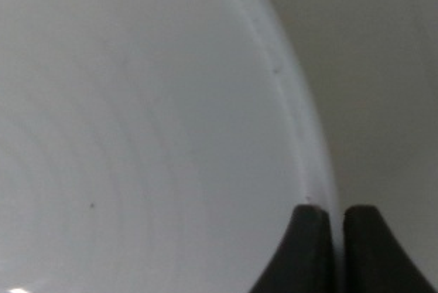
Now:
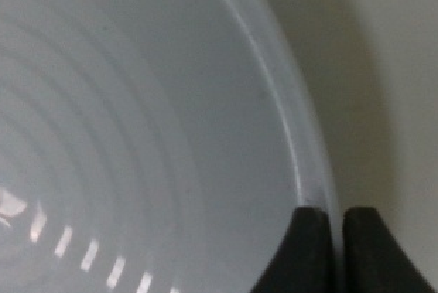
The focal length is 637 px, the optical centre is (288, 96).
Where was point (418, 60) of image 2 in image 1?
[350, 2]
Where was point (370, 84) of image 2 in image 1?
[303, 40]
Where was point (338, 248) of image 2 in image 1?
on the gripper
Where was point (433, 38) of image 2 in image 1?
out of view
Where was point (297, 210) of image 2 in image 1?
on the gripper
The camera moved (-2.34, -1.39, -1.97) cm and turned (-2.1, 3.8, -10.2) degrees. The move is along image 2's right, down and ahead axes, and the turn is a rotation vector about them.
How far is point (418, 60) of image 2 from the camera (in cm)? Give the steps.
In image 1: (350, 2)
Lens distortion: small
Without the rotation = (350, 2) rotated by (2.1, -3.8, 10.2) degrees = (326, -13)
Parallax in x = 326 − 418 = -92 px
Pixels from centre = 326 − 288 = 38 px
Depth = (focal length × move right − pixels from centre × move ahead) ÷ parallax = (637 × (-2.34) − 38 × (-1.97)) ÷ (-92) = (-1490.58 − (-74.86)) ÷ (-92) = -1415.72 ÷ (-92) = 15.4 cm
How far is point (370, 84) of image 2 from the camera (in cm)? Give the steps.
In image 1: (303, 40)
Lens distortion: small
Without the rotation = (303, 40) rotated by (2.1, -3.8, 10.2) degrees = (273, 16)
Parallax in x = 273 − 370 = -97 px
Pixels from centre = 273 − 288 = -15 px
Depth = (focal length × move right − pixels from centre × move ahead) ÷ parallax = (637 × (-2.34) − (-15) × (-1.97)) ÷ (-97) = (-1490.58 − 29.55) ÷ (-97) = -1520.13 ÷ (-97) = 15.7 cm
